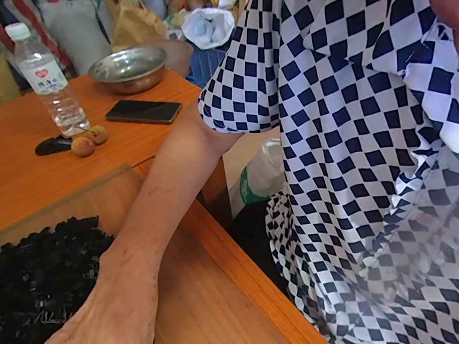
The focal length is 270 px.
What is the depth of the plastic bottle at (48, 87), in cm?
50.9
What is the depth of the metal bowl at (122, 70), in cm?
71.6
